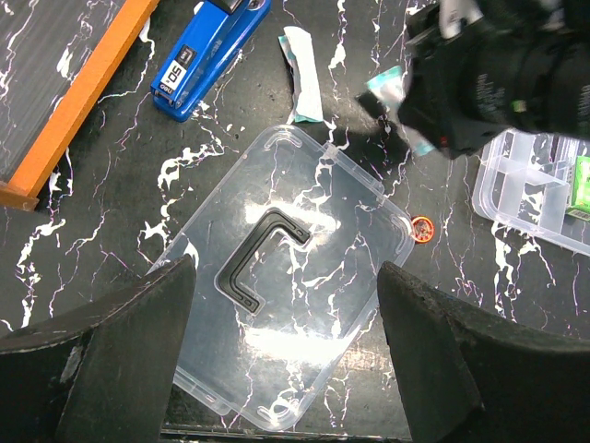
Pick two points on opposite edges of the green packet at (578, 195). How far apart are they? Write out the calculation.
Real size ~ 6.2 cm
Opposite edges: (578, 157), (578, 217)
Size in pixels = 217 - 157 = 60 px
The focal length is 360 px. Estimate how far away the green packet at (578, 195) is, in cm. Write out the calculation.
Depth = focal length * real size / size in pixels = 360 * 6.2 / 60 = 37.2 cm
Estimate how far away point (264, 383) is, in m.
0.305
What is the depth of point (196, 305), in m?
0.302
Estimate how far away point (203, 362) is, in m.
0.298
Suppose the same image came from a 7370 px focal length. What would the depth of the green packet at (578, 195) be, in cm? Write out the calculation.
Depth = focal length * real size / size in pixels = 7370 * 6.2 / 60 = 761.6 cm
